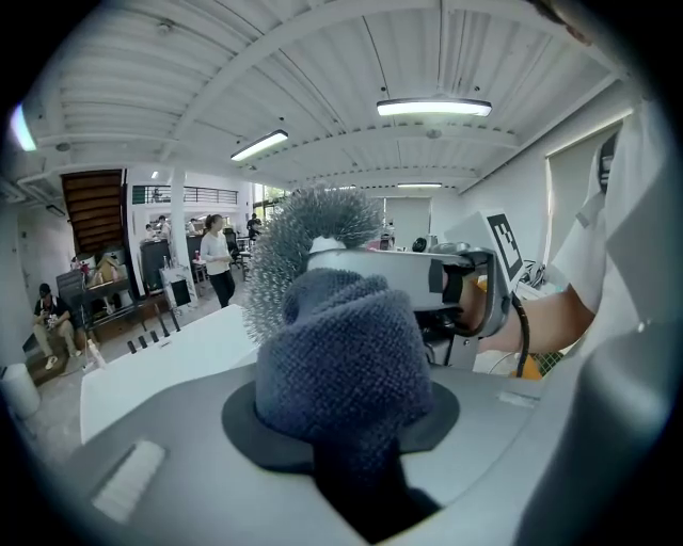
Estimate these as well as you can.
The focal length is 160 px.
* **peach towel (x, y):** not in frame
* **camera range to point <222, 299>:** 190.4 centimeters
